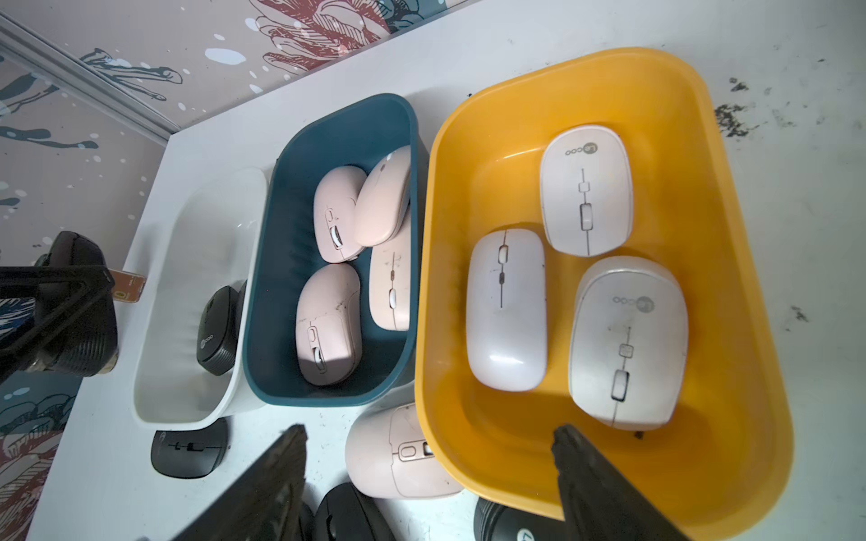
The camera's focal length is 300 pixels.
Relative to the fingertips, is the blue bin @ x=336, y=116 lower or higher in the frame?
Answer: higher
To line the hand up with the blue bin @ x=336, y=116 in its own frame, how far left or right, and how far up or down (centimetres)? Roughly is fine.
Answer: 9 cm to the left and 8 cm up
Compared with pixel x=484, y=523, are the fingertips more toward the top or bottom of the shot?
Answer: top
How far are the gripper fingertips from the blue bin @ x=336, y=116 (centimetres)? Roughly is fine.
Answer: 29 cm
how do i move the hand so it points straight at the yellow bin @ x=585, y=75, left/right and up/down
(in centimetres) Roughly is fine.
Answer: 10 cm to the right and 10 cm up
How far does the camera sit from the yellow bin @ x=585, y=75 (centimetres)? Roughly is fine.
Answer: 20 cm
